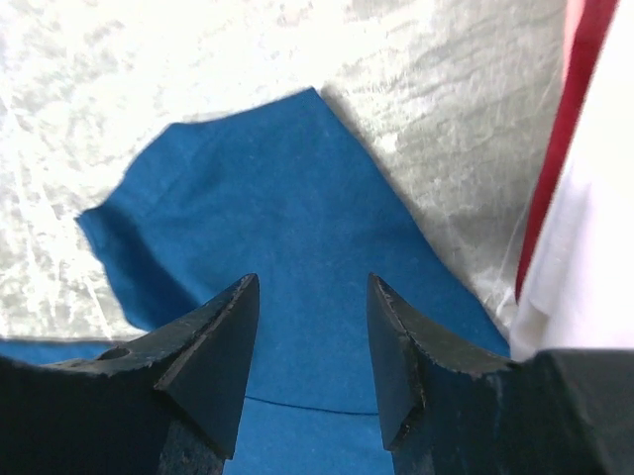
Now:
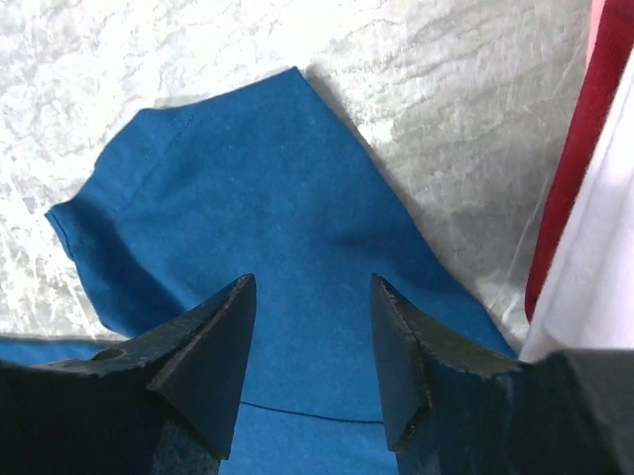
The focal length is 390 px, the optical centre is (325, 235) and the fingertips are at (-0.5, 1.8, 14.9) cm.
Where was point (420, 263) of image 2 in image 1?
[421, 262]
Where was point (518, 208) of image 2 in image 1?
[508, 211]
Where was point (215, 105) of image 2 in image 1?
[239, 120]
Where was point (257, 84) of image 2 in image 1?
[277, 102]
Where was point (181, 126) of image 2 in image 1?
[208, 138]
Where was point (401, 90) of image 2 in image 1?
[404, 108]
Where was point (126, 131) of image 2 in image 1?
[156, 142]
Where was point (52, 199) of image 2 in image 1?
[79, 206]
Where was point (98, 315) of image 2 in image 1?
[123, 311]
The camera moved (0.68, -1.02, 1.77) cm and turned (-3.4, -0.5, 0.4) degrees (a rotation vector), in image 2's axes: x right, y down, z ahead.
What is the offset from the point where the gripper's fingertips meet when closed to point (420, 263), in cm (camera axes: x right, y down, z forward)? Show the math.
Same point in image 1: (421, 262)
Lens distortion: small
With the camera's turn undone = (421, 262) rotated by (3.4, 0.5, -0.4) degrees = (424, 238)
Disparity in y = 238 - 263 = -25 px
Pixels from centre = 238 - 235 = 3 px
Depth = (focal length * move down - pixels from centre * move ahead) / disparity = (390 * (-1.02) - 3 * 1.77) / (-25) = (-397.8 - 5.31) / (-25) = -403.11 / (-25) = 16.1 cm
Right of the camera = (x - centre x) * depth / focal length = (420 - 325) * 16.1 / 390 = 3.9 cm
Down from the camera = (y - centre y) * depth / focal length = (263 - 235) * 16.1 / 390 = 1.2 cm
Offset = (right, down, depth) - fingertips = (3.9, 1.2, 16.1) - (-0.5, 1.8, 14.9) = (4.4, -0.6, 1.2) cm
If I closed now, would that point be between the fingertips? maybe
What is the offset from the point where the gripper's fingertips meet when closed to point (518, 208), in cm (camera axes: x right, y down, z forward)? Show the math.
Same point in image 1: (508, 211)
Lens distortion: small
With the camera's turn undone = (508, 211) rotated by (3.4, 0.5, -0.4) degrees = (513, 186)
Disparity in y = 186 - 208 = -22 px
Pixels from centre = 186 - 235 = -49 px
Depth = (focal length * move down - pixels from centre * move ahead) / disparity = (390 * (-1.02) - (-49) * 1.77) / (-22) = (-397.8 - (-86.73)) / (-22) = -311.07 / (-22) = 14.1 cm
Right of the camera = (x - centre x) * depth / focal length = (518 - 325) * 14.1 / 390 = 7.0 cm
Down from the camera = (y - centre y) * depth / focal length = (208 - 235) * 14.1 / 390 = -1.0 cm
Offset = (right, down, depth) - fingertips = (7.0, -1.0, 14.1) - (-0.5, 1.8, 14.9) = (7.5, -2.8, -0.8) cm
If I closed now, would that point be between the fingertips? no
